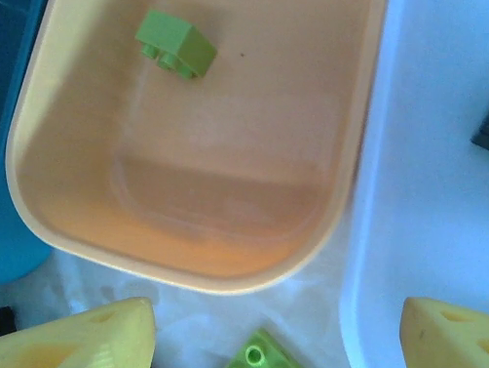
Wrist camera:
1. Relative to the white tray at (x=452, y=256), is steering to the left a move away from or toward it?
Away from.
2. Moving the white tray at (x=452, y=256) away from the photo's centre by pulling: which side is the puller on, left or right?
Right.
